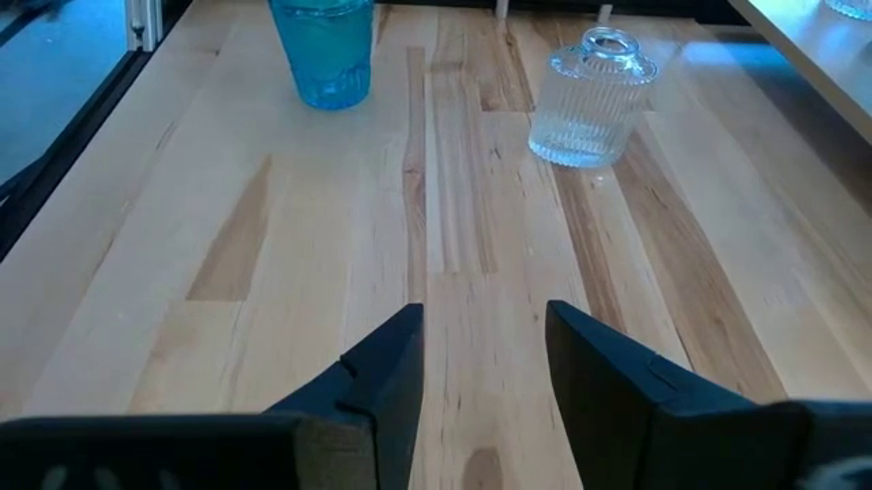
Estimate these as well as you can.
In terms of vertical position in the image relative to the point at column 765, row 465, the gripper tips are further up.
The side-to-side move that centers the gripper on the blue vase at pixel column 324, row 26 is 8.8 cm left.
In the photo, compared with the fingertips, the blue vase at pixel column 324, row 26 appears higher.
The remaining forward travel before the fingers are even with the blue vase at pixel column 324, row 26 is 21.9 cm.
